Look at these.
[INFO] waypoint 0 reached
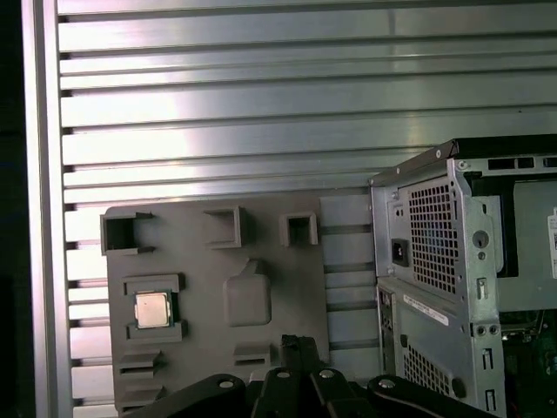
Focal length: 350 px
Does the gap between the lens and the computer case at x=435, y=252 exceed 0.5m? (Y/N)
N
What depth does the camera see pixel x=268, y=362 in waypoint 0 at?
0.323m
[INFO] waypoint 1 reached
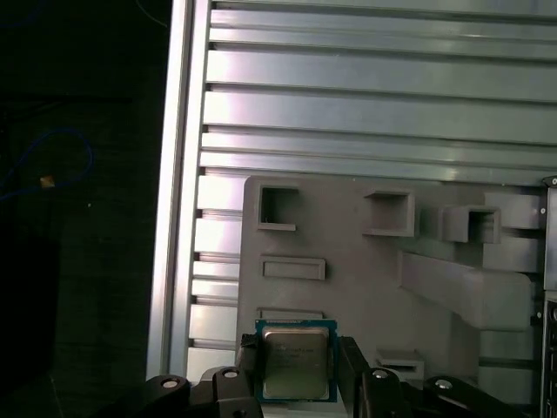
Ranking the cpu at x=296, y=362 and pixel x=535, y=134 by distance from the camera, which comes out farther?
pixel x=535, y=134
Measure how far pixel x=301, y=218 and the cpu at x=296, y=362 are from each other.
0.176m
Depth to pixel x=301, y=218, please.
0.310m
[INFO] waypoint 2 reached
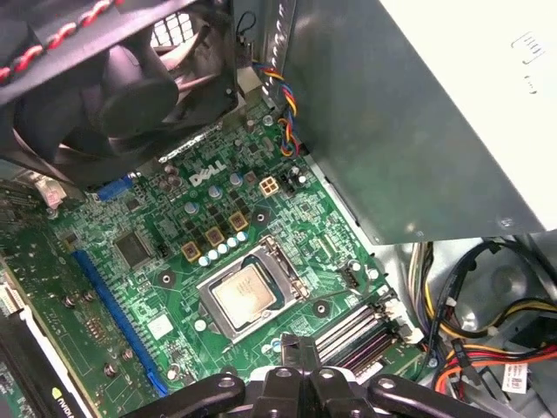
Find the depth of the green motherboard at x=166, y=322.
0.225m
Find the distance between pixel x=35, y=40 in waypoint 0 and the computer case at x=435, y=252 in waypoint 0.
0.443m
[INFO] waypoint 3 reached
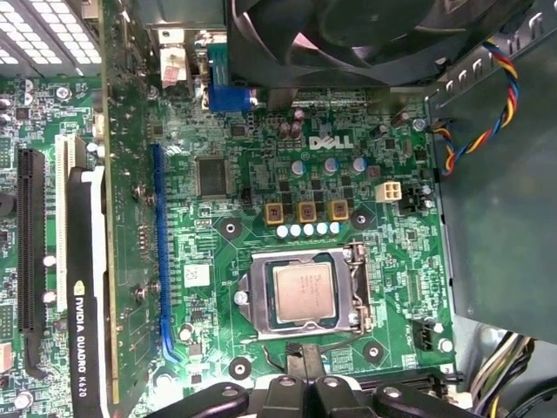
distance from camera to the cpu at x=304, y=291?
0.186m
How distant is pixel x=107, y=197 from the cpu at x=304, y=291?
0.112m
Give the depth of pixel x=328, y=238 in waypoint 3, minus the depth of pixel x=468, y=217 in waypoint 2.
0.060m
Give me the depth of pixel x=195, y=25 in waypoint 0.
0.364m
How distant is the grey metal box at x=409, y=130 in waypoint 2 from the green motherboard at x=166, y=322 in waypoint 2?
0.187m
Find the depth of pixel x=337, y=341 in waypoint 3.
0.191m
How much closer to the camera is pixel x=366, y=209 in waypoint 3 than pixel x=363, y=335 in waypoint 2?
0.031m
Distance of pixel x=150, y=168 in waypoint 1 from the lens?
1.181m
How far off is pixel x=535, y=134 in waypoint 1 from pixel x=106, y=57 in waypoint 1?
1.314m
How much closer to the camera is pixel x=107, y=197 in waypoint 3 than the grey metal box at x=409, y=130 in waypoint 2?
0.024m
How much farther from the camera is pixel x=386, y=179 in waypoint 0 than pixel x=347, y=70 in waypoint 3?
0.157m
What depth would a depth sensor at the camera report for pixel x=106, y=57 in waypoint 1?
1.202m
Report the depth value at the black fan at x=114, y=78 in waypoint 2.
0.126m
